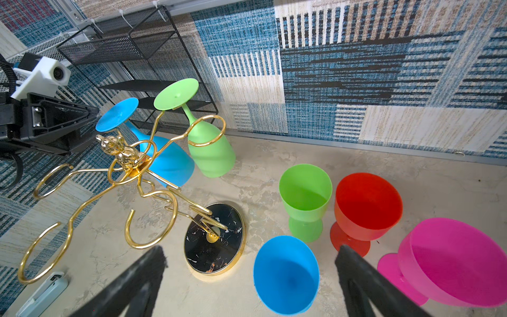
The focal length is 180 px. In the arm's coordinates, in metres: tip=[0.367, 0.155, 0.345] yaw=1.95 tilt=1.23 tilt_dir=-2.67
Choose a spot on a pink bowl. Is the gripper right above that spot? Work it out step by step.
Pink bowl: at (451, 260)
Going straight down, the gripper lands at: (293, 311)
Error right in the picture: about 0.222 m
Error up in the picture: about 0.036 m
Picture right, in the arm's axes = (cos(yaw), sin(yaw)) = (cos(1.95), sin(1.95)) = (-0.370, 0.929)
Picture up, in the arm's axes = (-sin(yaw), cos(yaw)) = (-0.929, -0.370)
Move = error right * picture right + error up * picture up = 0.222 * (-0.370, 0.929) + 0.036 * (-0.929, -0.370) = (-0.116, 0.193) m
Goal = tip + move = (0.367, 0.155) + (-0.116, 0.193) = (0.251, 0.348) m
Distance to move = sqrt((-0.116)^2 + 0.193^2) = 0.225 m
Lined up (within 0.02 m)? 0.225 >= 0.02, so no
